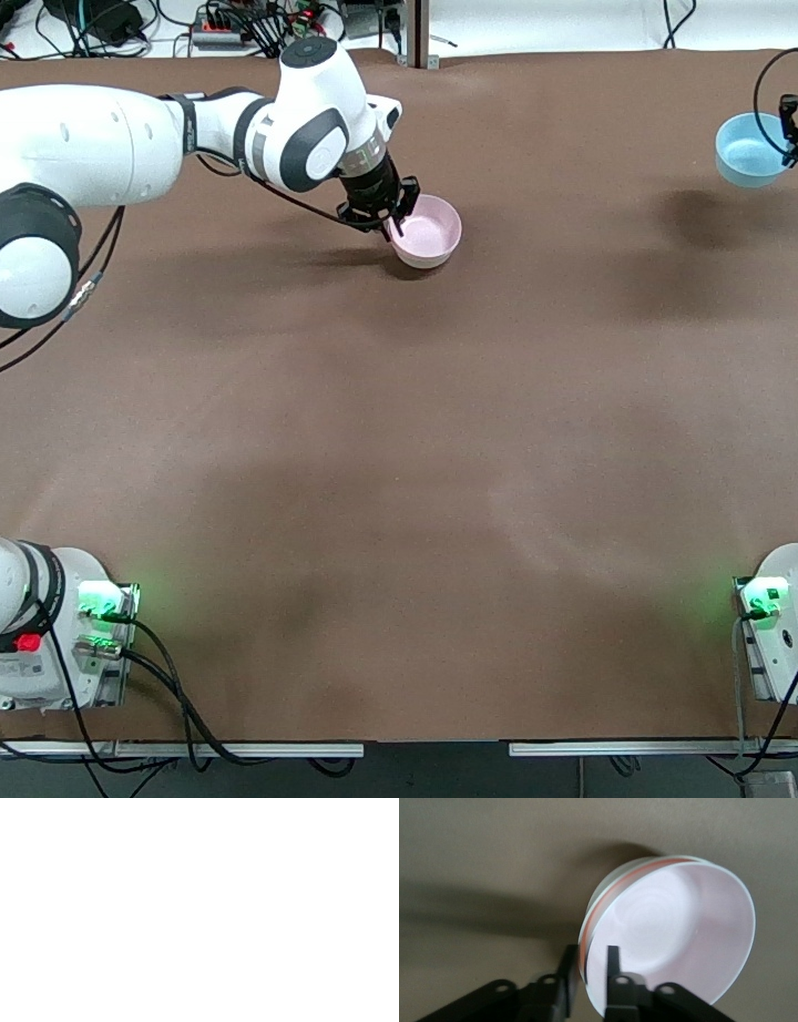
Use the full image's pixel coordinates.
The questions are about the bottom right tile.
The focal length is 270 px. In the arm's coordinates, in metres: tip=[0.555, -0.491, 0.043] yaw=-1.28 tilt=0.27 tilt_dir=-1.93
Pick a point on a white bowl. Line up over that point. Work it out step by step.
White bowl: at (605, 886)
Spot straight below the gripper: (592, 969)
Gap right in the image ~ 0.012 m
Gap up in the image ~ 0.050 m
Image right, in the arm's axes = (cos(yaw), sin(yaw)) = (cos(-1.28), sin(-1.28)) = (0.287, -0.958)
Image up, in the arm's axes = (-sin(yaw), cos(yaw)) = (0.958, 0.287)
Move = gap right * image right + gap up * image up = 0.012 * (0.287, -0.958) + 0.050 * (0.958, 0.287) = (0.051, 0.003) m
New position = tip + move = (0.555, -0.491) + (0.051, 0.003) = (0.606, -0.488) m
Distance to move = sqrt(0.051**2 + 0.003**2) = 0.051 m
Lined up to begin with (within 0.02 m)? 0.051 >= 0.02, so no
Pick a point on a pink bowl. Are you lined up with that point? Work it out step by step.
Pink bowl: at (676, 927)
Spot straight below the gripper: (592, 969)
Gap right in the image ~ 0.068 m
Gap up in the image ~ 0.009 m
Image right, in the arm's axes = (cos(yaw), sin(yaw)) = (cos(-1.28), sin(-1.28)) = (0.287, -0.958)
Image up, in the arm's axes = (-sin(yaw), cos(yaw)) = (0.958, 0.287)
Move = gap right * image right + gap up * image up = 0.068 * (0.287, -0.958) + 0.009 * (0.958, 0.287) = (0.028, -0.063) m
New position = tip + move = (0.555, -0.491) + (0.028, -0.063) = (0.583, -0.554) m
Distance to move = sqrt(0.028**2 + (-0.063)**2) = 0.069 m
Lined up (within 0.02 m)? 0.069 >= 0.02, so no
